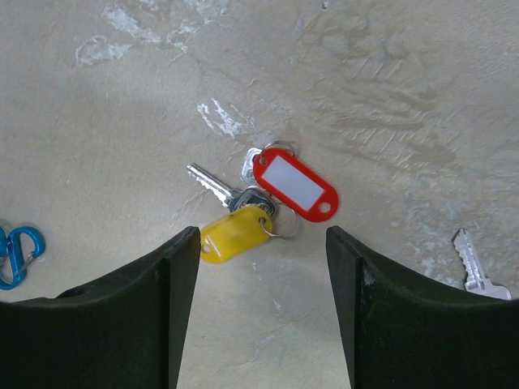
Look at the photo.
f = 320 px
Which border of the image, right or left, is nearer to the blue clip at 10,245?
Left.
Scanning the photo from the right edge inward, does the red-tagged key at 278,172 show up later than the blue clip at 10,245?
No.
